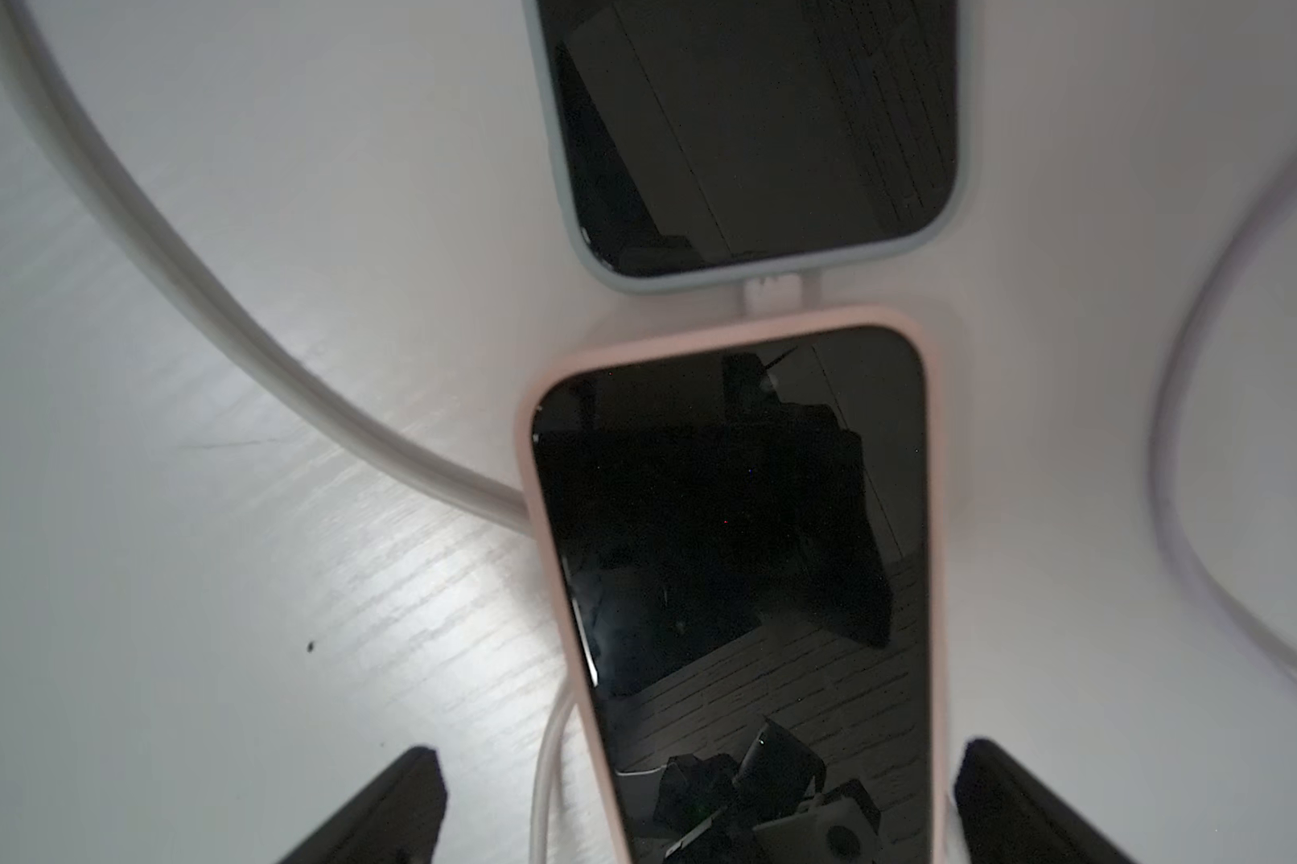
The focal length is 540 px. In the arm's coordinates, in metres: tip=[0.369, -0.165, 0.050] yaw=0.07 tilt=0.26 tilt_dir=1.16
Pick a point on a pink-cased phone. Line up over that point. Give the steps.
Pink-cased phone: at (730, 558)
Going straight down, the gripper lands at: (695, 673)
Gap right in the picture: about 0.008 m
Gap up in the picture: about 0.025 m
Picture right, in the arm's axes = (cos(yaw), sin(yaw)) = (cos(0.07), sin(0.07)) = (0.998, 0.070)
Picture up, in the arm's axes = (-sin(yaw), cos(yaw)) = (-0.070, 0.998)
Move = gap right * picture right + gap up * picture up = 0.008 * (0.998, 0.070) + 0.025 * (-0.070, 0.998) = (0.006, 0.026) m
Target = tip + move = (0.369, -0.165) + (0.006, 0.026) = (0.375, -0.139) m
Distance to move = sqrt(0.006^2 + 0.026^2) = 0.027 m
Lined up to begin with (within 0.02 m)? 0.027 >= 0.02, so no
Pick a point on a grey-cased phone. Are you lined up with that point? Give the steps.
Grey-cased phone: at (756, 116)
Going straight down, the gripper lands at: (695, 673)
Gap right in the picture: about 0.012 m
Gap up in the picture: about 0.102 m
Picture right, in the arm's axes = (cos(yaw), sin(yaw)) = (cos(0.07), sin(0.07)) = (0.998, 0.070)
Picture up, in the arm's axes = (-sin(yaw), cos(yaw)) = (-0.070, 0.998)
Move = gap right * picture right + gap up * picture up = 0.012 * (0.998, 0.070) + 0.102 * (-0.070, 0.998) = (0.005, 0.103) m
Target = tip + move = (0.369, -0.165) + (0.005, 0.103) = (0.374, -0.062) m
Distance to move = sqrt(0.005^2 + 0.103^2) = 0.103 m
Lined up (within 0.02 m)? 0.103 >= 0.02, so no
